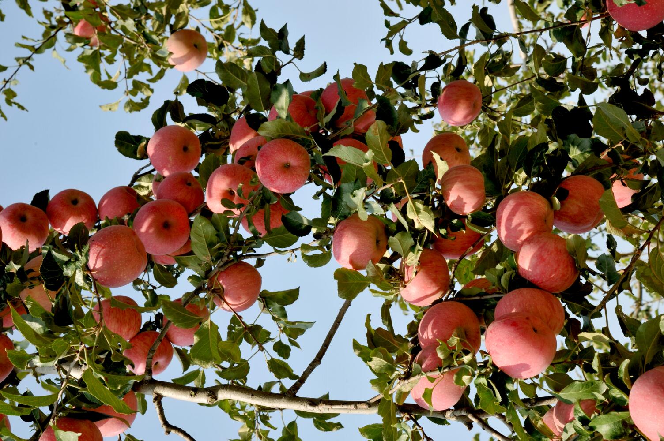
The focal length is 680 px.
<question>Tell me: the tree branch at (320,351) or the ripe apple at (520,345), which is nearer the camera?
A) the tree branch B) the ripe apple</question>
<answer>B) the ripe apple</answer>
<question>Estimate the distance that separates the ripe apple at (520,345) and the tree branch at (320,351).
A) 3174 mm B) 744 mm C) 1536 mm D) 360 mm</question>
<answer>D) 360 mm</answer>
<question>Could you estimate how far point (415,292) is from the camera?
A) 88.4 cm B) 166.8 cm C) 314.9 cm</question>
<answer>A) 88.4 cm</answer>
